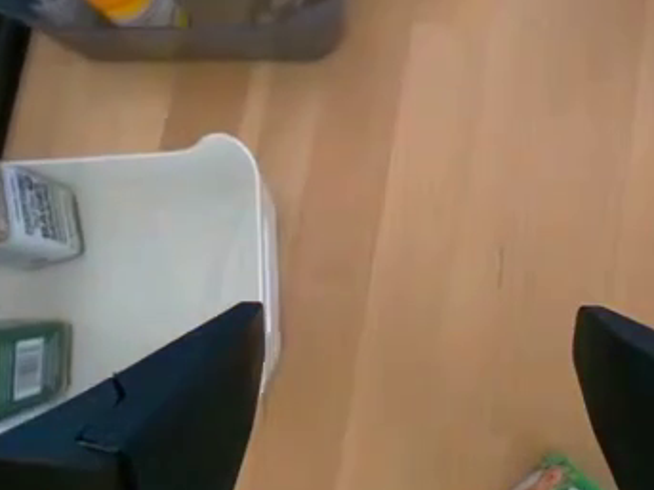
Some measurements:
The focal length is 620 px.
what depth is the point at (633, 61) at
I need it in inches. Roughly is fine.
Roughly 14 in.
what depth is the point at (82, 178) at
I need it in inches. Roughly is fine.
Roughly 14 in.
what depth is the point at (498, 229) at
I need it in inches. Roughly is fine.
Roughly 14 in.
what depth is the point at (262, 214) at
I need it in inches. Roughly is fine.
Roughly 12 in.
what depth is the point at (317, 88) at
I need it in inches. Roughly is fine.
Roughly 15 in.
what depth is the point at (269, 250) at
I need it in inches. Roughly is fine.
Roughly 14 in.
